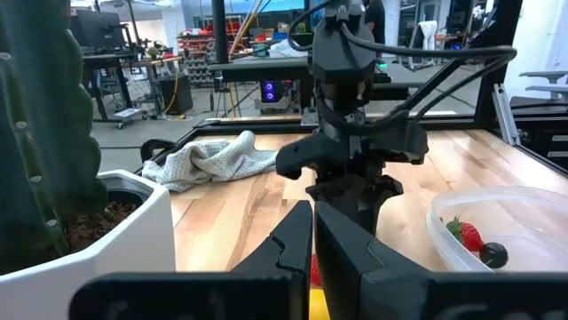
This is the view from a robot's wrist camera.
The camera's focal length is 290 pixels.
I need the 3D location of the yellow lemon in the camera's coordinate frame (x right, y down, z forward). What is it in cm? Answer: (2.8, 12.5, 25.0)
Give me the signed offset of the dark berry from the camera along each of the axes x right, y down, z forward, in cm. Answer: (21.9, 9.9, 30.0)
